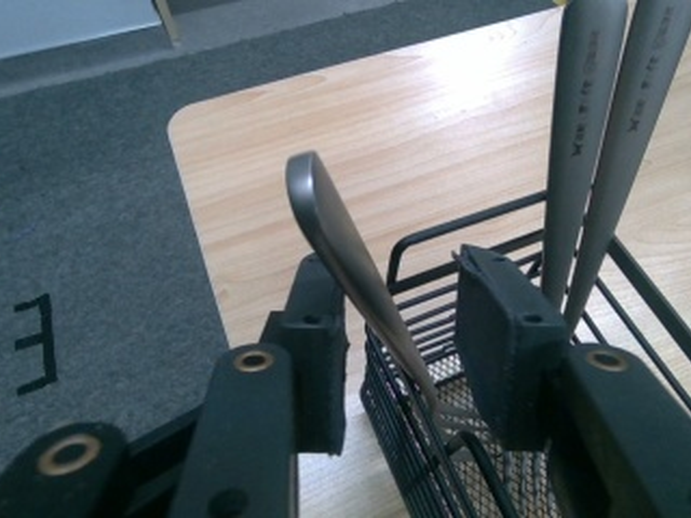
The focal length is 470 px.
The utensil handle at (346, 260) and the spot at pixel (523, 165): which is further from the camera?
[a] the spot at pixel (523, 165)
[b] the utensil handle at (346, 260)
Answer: [a] the spot at pixel (523, 165)
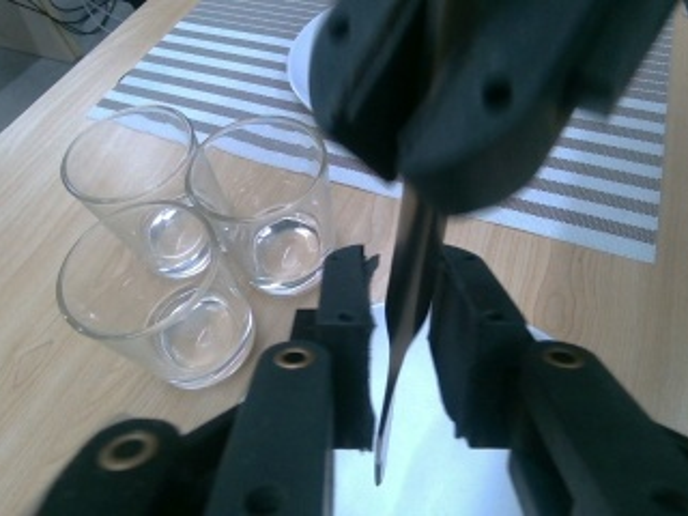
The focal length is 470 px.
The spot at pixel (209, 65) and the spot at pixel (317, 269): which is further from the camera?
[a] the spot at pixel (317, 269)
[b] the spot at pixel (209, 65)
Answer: [b] the spot at pixel (209, 65)
